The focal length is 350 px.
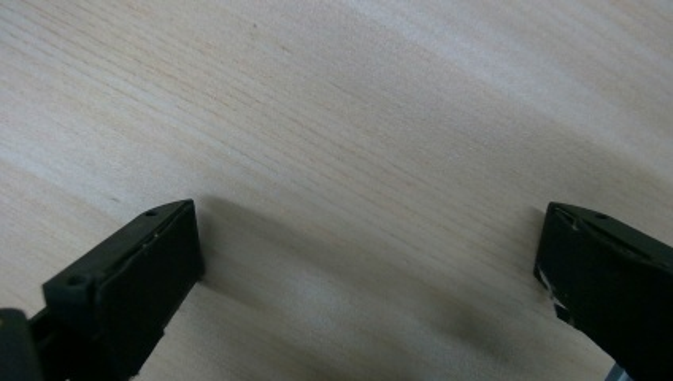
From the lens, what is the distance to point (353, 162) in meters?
0.095

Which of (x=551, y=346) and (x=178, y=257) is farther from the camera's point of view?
(x=551, y=346)

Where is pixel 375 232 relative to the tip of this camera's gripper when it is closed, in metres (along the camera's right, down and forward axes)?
(0.002, 0.003, -0.016)

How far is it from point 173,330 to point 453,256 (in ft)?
0.272

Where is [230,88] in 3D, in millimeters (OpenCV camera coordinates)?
(-29, -28, 94)

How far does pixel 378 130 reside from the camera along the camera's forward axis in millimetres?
95

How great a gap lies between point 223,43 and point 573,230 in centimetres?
9.7

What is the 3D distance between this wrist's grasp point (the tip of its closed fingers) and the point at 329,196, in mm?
21

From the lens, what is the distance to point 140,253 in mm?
63

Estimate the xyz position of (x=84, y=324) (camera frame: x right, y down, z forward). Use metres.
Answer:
(-0.039, 0.021, 0.053)

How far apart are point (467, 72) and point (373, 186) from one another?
0.040 metres

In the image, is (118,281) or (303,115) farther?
(303,115)

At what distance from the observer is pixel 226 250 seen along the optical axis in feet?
0.319

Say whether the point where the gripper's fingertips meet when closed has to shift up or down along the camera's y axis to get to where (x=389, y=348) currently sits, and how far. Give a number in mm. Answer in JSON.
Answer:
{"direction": "down", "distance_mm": 37}

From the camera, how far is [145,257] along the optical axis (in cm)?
6.4

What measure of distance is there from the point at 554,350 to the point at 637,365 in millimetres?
44

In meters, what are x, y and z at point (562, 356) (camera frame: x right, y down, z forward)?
(0.066, 0.048, 0.099)

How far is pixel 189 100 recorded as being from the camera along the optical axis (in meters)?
0.094

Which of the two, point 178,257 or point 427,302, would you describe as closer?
point 178,257

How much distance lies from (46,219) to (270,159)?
66 mm

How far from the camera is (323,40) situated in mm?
93

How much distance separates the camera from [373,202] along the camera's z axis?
0.315 feet

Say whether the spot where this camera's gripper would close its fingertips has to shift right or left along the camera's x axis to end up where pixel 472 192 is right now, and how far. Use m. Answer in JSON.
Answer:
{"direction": "right", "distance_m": 0.029}

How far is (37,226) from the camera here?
97 millimetres

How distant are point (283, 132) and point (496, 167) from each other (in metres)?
0.060
